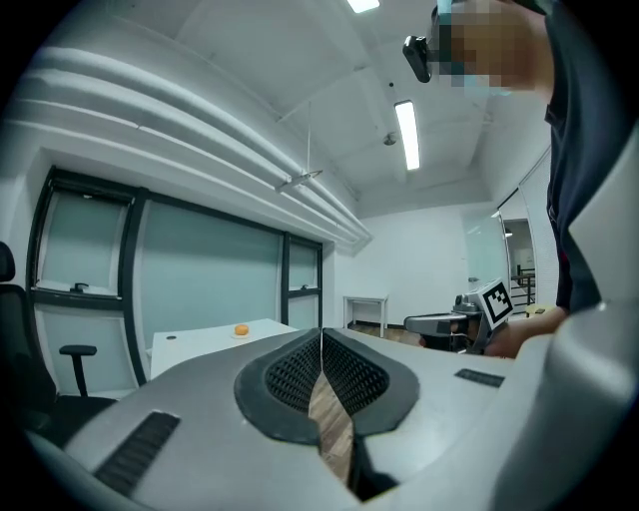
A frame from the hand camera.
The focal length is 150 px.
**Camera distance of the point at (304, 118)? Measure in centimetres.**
177.1

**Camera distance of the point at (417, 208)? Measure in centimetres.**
299.6

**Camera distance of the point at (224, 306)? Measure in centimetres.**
141.5

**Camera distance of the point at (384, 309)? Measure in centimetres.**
302.2

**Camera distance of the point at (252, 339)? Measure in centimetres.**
84.4

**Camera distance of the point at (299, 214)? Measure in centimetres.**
203.6

